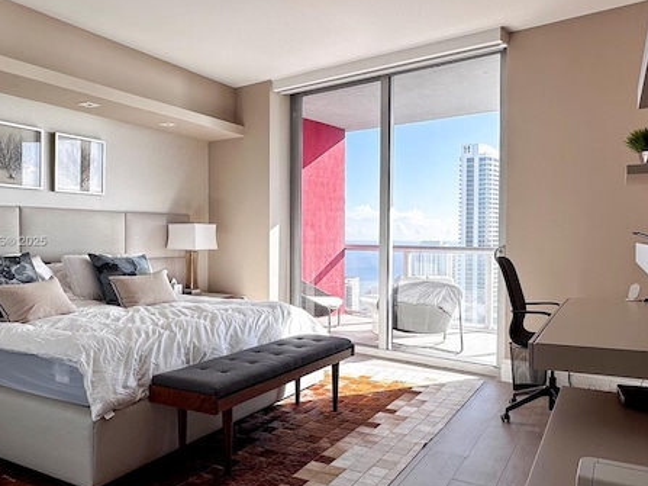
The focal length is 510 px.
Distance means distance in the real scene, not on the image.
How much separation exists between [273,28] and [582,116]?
250cm

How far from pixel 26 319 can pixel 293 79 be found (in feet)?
11.2

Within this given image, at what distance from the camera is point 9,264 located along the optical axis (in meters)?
3.43

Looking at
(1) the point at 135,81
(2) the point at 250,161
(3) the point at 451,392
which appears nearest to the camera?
(3) the point at 451,392

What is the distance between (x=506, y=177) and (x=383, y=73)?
157cm

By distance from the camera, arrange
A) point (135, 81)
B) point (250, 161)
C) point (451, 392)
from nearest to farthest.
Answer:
point (451, 392) < point (135, 81) < point (250, 161)

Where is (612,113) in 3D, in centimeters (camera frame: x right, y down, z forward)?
(213, -95, 378)

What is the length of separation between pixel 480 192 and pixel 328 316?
6.81 ft

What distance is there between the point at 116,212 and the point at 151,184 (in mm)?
528

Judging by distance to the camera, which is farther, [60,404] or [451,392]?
[451,392]

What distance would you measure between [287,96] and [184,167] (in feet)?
4.48

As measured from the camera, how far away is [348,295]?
5.45m

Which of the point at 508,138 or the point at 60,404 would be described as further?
the point at 508,138

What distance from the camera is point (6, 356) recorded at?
2646 millimetres

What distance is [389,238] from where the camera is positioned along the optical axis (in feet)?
16.5

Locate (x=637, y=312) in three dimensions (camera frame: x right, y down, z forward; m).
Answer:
(1.19, 0.27, 1.96)

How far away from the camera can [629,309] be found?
6.70 ft

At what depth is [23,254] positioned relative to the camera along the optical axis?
3681 mm

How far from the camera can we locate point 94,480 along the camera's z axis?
90.4 inches

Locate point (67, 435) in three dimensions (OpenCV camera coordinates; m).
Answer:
(-1.17, 0.88, 2.35)

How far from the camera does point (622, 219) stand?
3.75m

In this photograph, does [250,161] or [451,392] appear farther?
[250,161]

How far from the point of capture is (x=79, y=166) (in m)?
4.46
